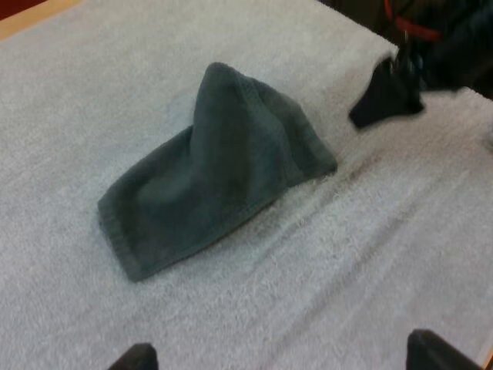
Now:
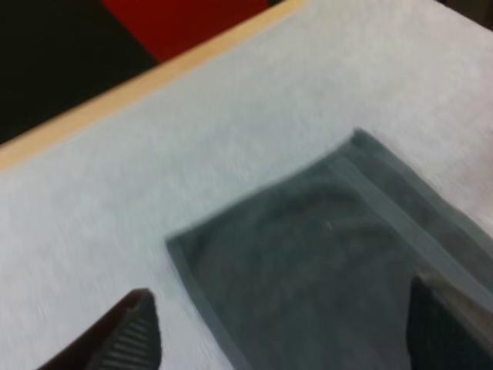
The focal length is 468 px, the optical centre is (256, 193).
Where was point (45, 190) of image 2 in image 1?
out of view
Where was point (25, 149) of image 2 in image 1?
out of view
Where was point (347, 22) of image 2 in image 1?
out of view
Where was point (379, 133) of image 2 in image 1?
[224, 61]
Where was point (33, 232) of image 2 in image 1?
out of view
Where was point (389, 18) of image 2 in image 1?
out of view
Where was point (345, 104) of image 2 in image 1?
[189, 33]
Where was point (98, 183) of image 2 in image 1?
out of view
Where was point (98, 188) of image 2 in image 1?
out of view
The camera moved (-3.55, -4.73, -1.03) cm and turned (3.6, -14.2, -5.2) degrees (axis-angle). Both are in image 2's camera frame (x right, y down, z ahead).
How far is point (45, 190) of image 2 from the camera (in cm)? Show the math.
Match in image 1: out of view, so can't triangulate
Depth by eye ≈ 61.6 cm
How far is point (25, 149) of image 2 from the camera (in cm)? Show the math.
Match in image 1: out of view, so can't triangulate
Depth by eye ≈ 66.1 cm
